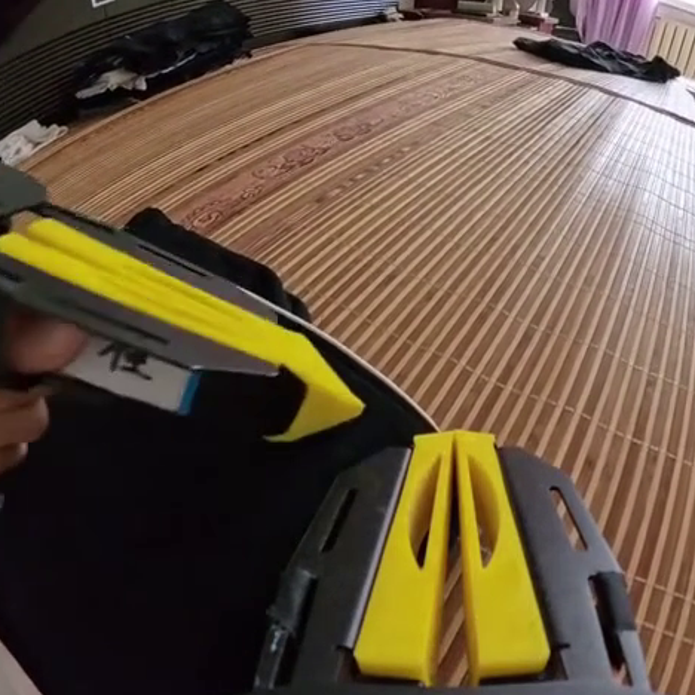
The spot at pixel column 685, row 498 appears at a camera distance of twenty-one centimetres.
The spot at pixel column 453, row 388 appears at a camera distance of thirty centimetres.
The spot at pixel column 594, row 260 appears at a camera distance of thirty-eight centimetres.
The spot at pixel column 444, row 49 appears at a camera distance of one hundred nine centimetres.
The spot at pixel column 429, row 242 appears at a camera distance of forty-two centimetres.
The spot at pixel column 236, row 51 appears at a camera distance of one hundred thirteen centimetres.
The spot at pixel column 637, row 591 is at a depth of eighteen centimetres.
